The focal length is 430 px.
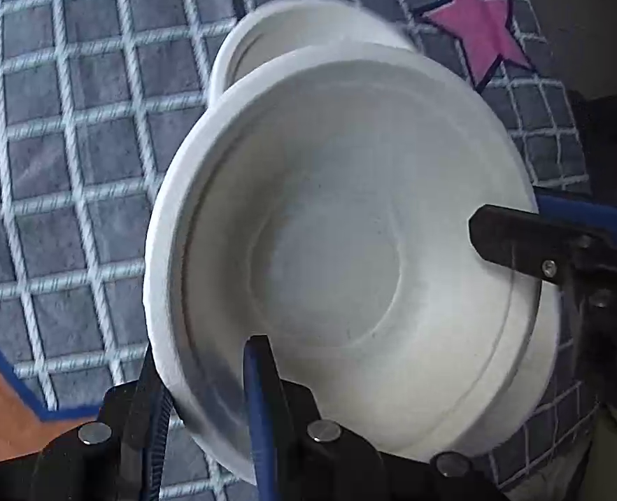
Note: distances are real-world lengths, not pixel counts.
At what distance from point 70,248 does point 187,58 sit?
0.406 ft

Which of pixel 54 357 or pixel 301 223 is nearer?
pixel 301 223

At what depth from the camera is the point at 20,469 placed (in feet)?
0.189

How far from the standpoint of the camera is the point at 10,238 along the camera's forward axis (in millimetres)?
179

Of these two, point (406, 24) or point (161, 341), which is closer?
point (161, 341)

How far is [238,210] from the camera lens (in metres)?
0.123

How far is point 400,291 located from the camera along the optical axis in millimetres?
154

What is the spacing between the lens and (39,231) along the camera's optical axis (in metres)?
0.186

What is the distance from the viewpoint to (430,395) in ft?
0.462

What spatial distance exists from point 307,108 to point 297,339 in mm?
76

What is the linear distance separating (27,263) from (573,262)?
0.749 ft

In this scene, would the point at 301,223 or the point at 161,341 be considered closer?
the point at 161,341

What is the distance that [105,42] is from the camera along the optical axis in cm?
20.1

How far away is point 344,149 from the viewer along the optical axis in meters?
0.130

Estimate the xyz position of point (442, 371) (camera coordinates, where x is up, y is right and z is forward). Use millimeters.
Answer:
(-42, 48, 143)

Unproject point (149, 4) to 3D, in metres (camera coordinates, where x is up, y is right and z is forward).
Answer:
(0.146, -0.086, 0.211)

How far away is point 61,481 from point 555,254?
4.97 inches

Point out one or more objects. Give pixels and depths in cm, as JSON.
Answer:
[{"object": "bench", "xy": [49, 94], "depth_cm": 18.9}]
